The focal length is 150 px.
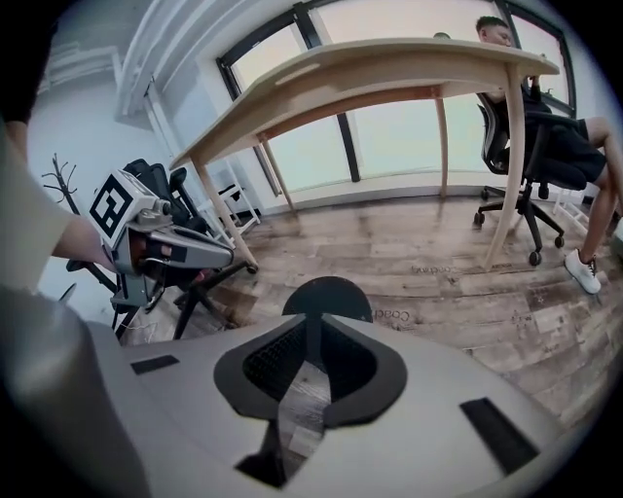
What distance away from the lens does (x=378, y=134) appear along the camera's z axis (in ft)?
3.356

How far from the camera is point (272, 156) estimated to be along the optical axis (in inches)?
40.70

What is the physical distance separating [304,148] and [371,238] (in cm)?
110.6

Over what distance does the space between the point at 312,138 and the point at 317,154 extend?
0.153m

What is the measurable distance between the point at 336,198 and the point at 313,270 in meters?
0.706

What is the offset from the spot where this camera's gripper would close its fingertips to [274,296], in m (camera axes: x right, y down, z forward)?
(-0.188, 0.201, 0.595)

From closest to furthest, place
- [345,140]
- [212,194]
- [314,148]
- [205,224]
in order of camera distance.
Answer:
[205,224], [212,194], [345,140], [314,148]

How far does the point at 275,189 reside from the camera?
162.8cm

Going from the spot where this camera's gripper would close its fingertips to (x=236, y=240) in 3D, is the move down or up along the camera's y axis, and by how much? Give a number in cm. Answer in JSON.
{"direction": "up", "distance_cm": 8.1}

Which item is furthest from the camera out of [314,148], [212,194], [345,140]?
[314,148]

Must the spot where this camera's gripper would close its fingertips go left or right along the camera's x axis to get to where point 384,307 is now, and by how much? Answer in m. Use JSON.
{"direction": "right", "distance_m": 0.276}

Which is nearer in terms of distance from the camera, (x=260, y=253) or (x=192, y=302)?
(x=192, y=302)

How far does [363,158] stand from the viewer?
3.907ft

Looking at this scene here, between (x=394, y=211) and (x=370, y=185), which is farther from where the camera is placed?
(x=370, y=185)

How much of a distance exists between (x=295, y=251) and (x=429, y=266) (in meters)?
0.726

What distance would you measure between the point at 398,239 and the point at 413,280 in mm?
258

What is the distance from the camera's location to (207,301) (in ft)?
2.015

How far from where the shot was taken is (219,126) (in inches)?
13.93

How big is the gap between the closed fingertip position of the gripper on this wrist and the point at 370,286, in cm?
54.8

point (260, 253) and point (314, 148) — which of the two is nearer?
point (260, 253)

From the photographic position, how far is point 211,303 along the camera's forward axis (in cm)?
61.5

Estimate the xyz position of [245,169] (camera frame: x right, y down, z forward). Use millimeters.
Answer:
(-654, -741, 1269)

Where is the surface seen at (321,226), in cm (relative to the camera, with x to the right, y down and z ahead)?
(6.2, -13.8, 103.2)

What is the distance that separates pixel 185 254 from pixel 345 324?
17.3cm

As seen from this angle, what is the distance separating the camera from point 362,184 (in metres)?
1.184

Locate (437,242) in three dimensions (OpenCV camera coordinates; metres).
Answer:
(0.624, -0.014, 0.607)

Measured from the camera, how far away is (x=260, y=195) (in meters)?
1.453
